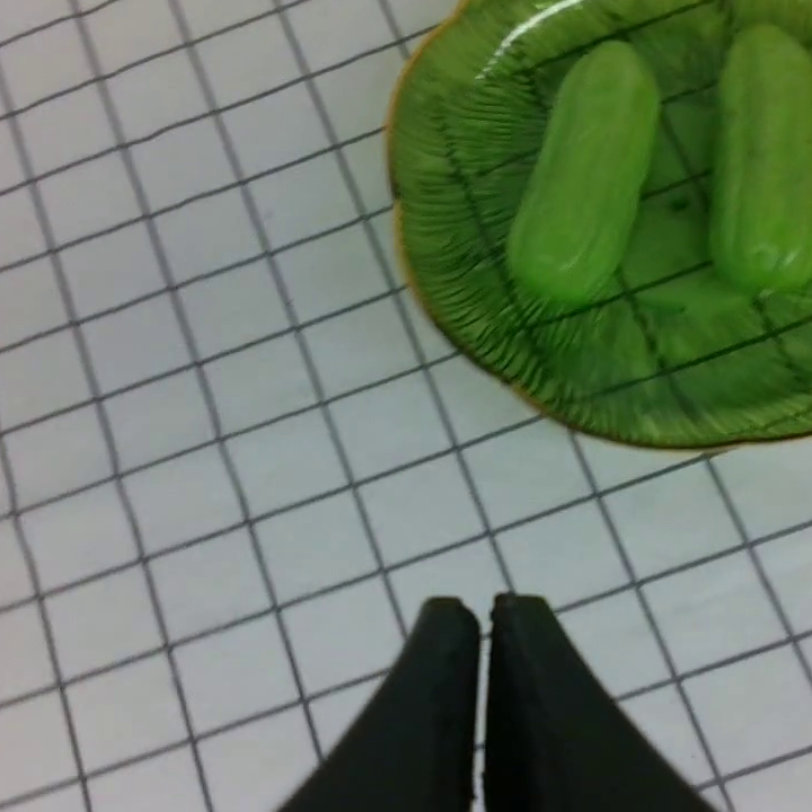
### How wide do my fingers need to spread to hold the cucumber @ (570,235) in centimetres?
About 4.5 centimetres.

### Sanity check: how long is the cucumber @ (570,235) really in centimetres?
Looks like 11.5 centimetres.

### camera to the green plate distance pls
(Unit: centimetres)
Around 42.5 centimetres.

### how far is it the green plate @ (679,364) to the cucumber @ (570,235)
(Unit: centimetres)
Around 7.2 centimetres, point to point.

